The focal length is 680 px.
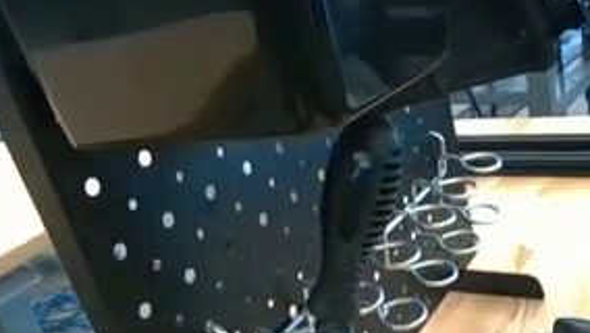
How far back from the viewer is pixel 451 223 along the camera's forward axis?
0.419m

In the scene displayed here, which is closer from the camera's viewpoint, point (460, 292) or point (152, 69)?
point (152, 69)

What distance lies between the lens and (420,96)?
9.64 inches

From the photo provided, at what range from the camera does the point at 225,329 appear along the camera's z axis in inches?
11.28

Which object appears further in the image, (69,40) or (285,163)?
(285,163)

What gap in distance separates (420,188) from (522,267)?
158 millimetres

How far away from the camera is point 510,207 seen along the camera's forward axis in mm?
633

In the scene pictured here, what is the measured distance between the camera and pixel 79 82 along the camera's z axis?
0.199 meters

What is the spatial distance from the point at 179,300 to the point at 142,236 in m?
0.032

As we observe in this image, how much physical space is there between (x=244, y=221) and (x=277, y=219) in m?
0.023

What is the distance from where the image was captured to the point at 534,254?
537mm

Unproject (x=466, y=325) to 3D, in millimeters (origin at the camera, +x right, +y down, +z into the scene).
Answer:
(124, 115, 470)

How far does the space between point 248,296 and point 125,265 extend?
6.7cm

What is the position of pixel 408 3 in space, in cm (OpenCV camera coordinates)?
(2.9, -4.1, 17.2)

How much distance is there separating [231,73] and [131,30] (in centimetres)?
3.1

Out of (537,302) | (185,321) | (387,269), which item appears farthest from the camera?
(537,302)

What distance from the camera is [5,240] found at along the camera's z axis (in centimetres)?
105.3

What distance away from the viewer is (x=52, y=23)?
195 millimetres

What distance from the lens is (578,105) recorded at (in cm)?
231.1

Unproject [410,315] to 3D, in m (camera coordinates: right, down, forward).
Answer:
(0.063, 0.081, 0.360)

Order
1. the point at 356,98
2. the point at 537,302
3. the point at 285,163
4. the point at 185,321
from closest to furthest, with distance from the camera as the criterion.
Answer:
the point at 356,98 < the point at 185,321 < the point at 285,163 < the point at 537,302

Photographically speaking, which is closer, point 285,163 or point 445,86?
point 445,86

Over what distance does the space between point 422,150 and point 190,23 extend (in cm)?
29.6
